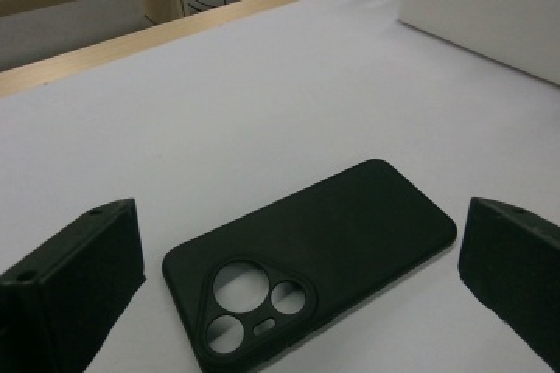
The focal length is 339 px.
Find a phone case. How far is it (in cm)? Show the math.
Pixel: (310, 250)
Edge pixels: (183, 321), (437, 207)
Size in the image = sqrt((437 - 183)^2 + (321 - 207)^2) = 278 px
Real size ≈ 16.5 cm
Distance from the camera = focal length * real size / size in the image = 339 * 16.5 / 278 = 20.1 cm
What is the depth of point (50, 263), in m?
0.062
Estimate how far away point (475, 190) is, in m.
0.235
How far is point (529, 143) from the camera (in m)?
0.269
